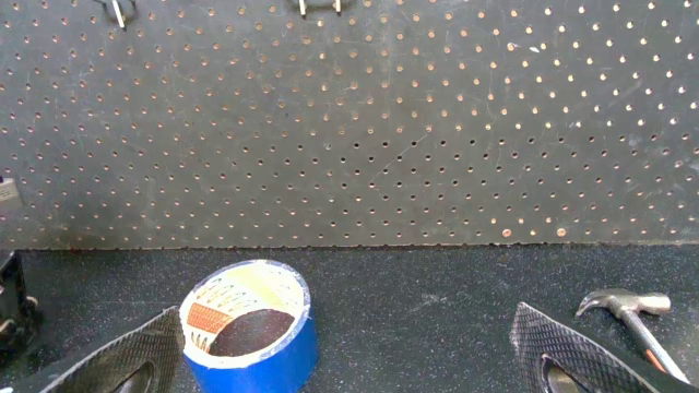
> The hammer located at [626, 310] — left of the gripper or not? Yes or no?
No.
> How much up-down offset separates the hammer located at [626, 310] from the TCP's approach line in the tool frame? No need to be exact.
Down by 121 mm.
> Would you say the blue tape roll located at [251, 324] is less than 470 mm from the gripper's fingertips? Yes or no?
Yes.
